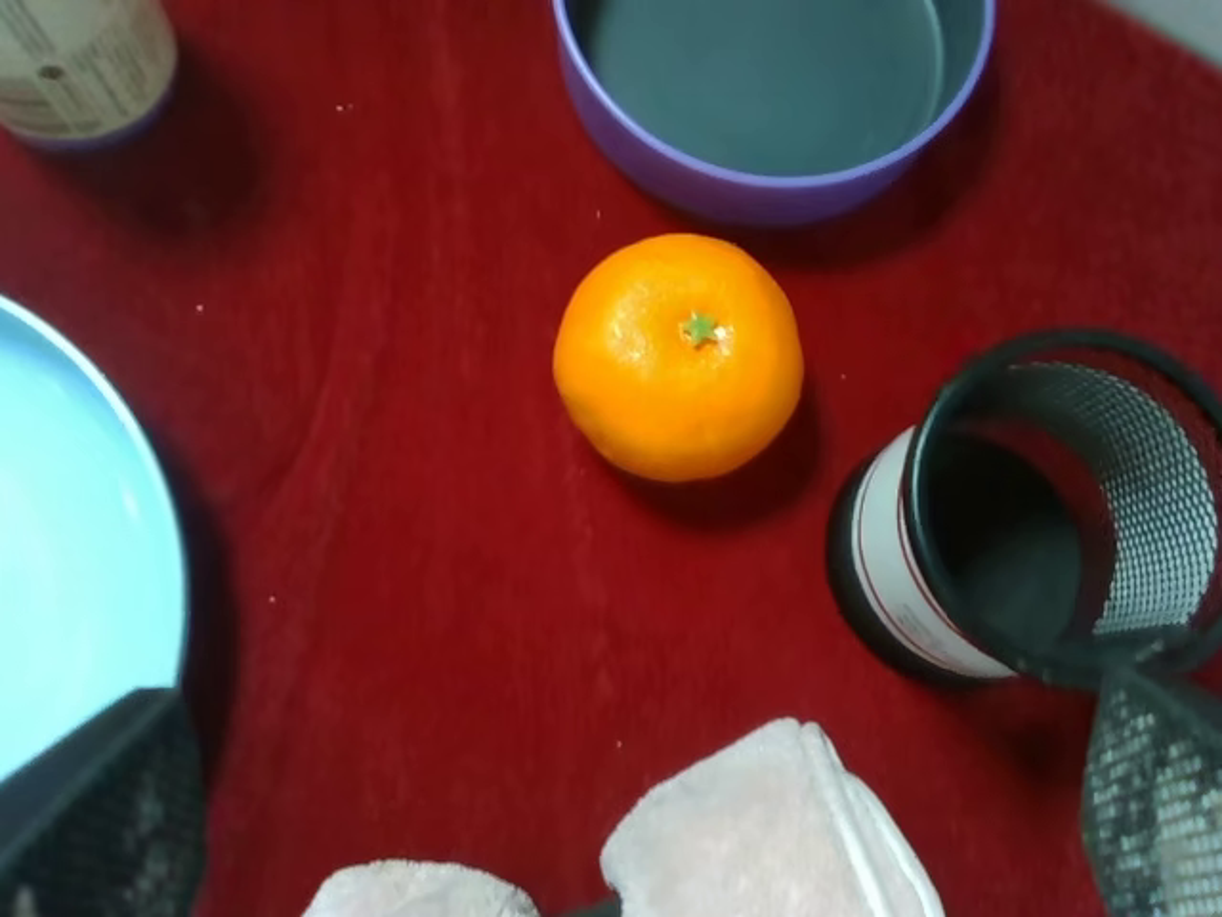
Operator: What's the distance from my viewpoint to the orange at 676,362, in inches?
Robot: ~12.8 inches.
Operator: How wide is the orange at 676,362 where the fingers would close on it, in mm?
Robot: ~73 millimeters.
